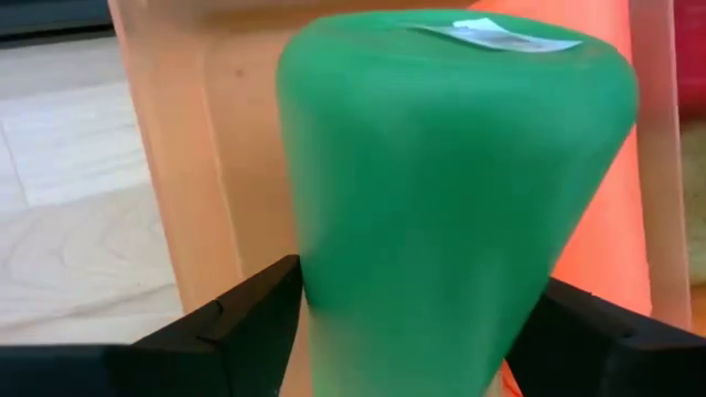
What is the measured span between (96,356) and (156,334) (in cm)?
2.9

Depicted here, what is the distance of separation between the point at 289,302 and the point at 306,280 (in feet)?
0.05

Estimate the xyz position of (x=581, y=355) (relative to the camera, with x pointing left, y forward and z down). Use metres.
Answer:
(-0.040, 0.063, 0.027)

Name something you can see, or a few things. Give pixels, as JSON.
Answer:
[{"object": "green plastic bottle-shaped toy", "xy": [441, 199]}]

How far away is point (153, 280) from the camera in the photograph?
16.2 centimetres

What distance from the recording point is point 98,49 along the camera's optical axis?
0.15 metres

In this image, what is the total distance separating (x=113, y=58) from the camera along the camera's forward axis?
0.493ft

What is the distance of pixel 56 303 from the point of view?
0.15 meters

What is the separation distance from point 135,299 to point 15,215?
2.32 inches

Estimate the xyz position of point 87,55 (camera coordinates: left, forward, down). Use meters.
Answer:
(0.113, 0.148, -0.062)

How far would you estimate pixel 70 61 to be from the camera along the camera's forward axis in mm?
147

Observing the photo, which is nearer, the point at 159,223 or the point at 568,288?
the point at 568,288

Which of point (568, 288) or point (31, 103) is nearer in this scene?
point (568, 288)

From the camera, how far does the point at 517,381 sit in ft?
0.28

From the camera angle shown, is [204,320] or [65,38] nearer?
[204,320]

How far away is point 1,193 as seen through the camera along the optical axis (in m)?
0.15

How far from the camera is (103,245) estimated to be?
0.16m
